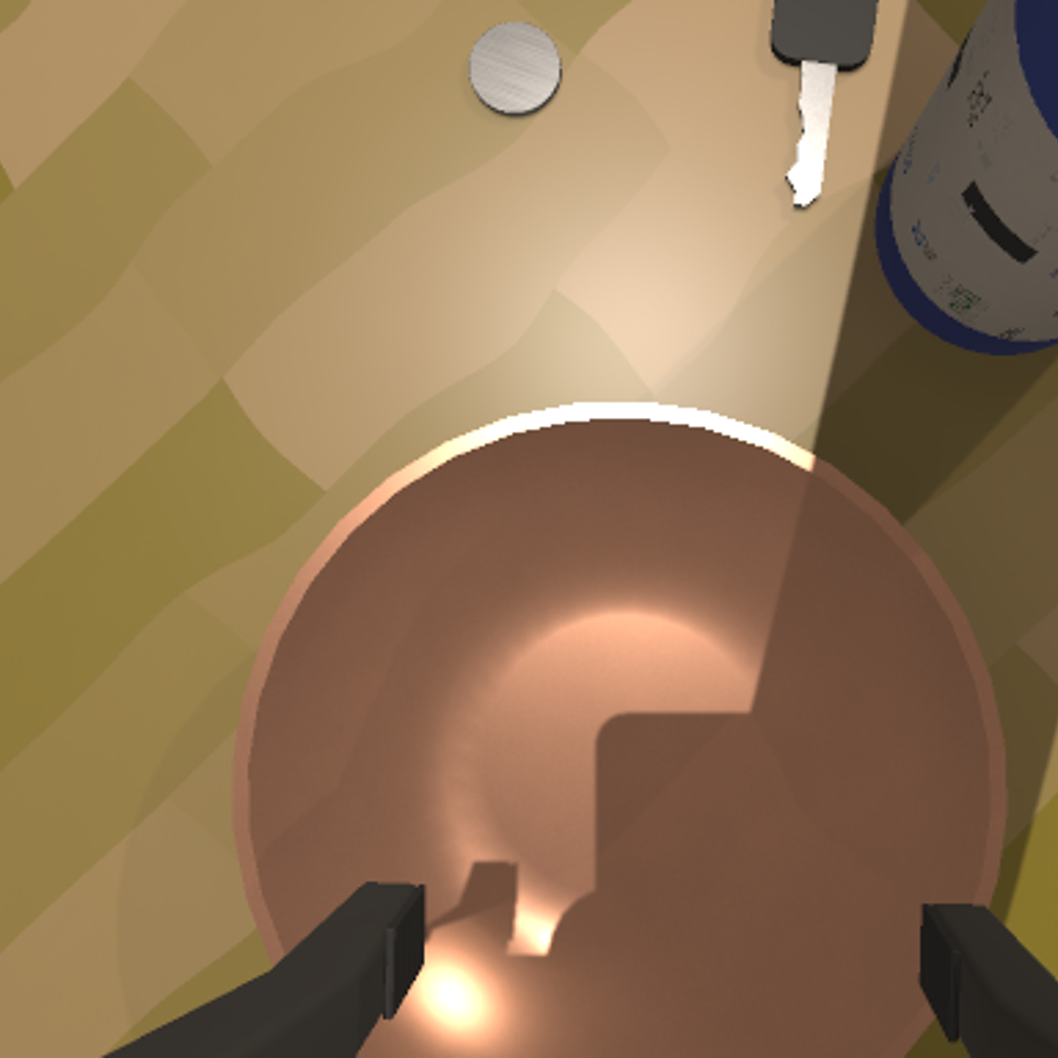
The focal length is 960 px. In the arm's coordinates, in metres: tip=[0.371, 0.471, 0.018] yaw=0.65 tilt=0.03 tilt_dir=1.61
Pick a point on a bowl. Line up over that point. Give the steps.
Bowl: at (626, 745)
Spot straight below the gripper: (668, 796)
Offset right in the image ≈ -0.009 m
Offset up in the image ≈ 0.011 m
Image right, in the arm's axes = (cos(yaw), sin(yaw)) = (cos(0.65), sin(0.65)) = (0.796, 0.605)
Image up, in the arm's axes = (-sin(yaw), cos(yaw)) = (-0.605, 0.796)
Move = offset right · image right + offset up · image up = -0.009 · (0.796, 0.605) + 0.011 · (-0.605, 0.796) = (-0.014, 0.003) m
Target = tip + move = (0.371, 0.471) + (-0.014, 0.003) = (0.357, 0.474) m
Length of the move = √((-0.014)² + 0.003²) = 0.014 m
Lined up before the move (within 0.02 m)? 0.014 < 0.02, so yes
